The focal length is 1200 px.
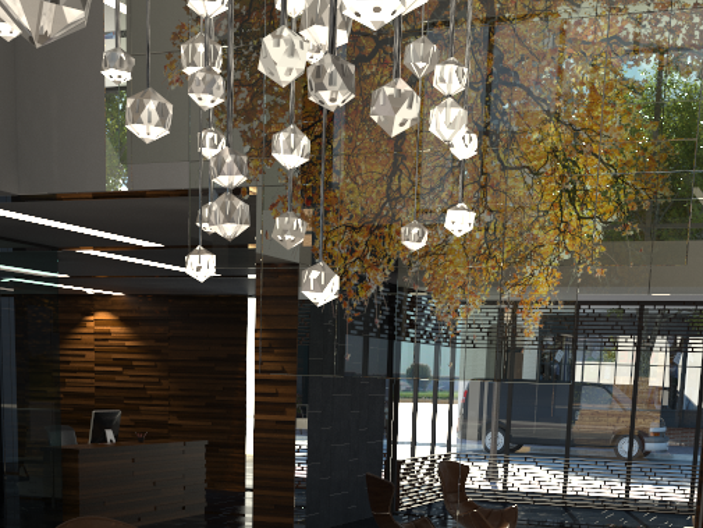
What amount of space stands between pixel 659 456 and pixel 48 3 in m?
6.71

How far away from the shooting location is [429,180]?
258 inches

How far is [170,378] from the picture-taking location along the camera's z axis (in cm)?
1814

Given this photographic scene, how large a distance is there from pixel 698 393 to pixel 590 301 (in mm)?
802

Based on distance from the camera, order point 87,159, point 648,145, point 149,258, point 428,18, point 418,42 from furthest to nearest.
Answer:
point 149,258, point 87,159, point 428,18, point 648,145, point 418,42

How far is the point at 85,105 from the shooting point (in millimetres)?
8481

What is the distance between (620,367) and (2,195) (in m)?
4.40

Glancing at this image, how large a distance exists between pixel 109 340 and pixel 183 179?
35.6 feet

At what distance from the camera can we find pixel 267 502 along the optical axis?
7.73 metres

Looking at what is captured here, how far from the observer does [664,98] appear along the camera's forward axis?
242 inches

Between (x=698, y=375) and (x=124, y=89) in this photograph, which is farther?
(x=124, y=89)

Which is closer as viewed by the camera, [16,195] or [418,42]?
[418,42]

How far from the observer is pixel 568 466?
7025mm

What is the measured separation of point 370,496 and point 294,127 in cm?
612

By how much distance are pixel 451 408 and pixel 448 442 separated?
200mm

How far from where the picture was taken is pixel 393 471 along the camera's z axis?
24.4ft

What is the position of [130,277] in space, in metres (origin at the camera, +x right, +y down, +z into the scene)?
(-2.73, 0.18, 15.46)

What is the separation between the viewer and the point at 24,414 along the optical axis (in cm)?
1135

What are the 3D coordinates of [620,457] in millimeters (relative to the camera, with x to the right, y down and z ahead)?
(1550, 1072, 6920)

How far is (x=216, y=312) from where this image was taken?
17929 mm

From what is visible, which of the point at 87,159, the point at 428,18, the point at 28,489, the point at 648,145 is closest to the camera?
the point at 648,145

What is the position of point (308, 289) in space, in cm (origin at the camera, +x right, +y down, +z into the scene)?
(-4, 2, 116)

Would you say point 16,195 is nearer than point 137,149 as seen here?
No
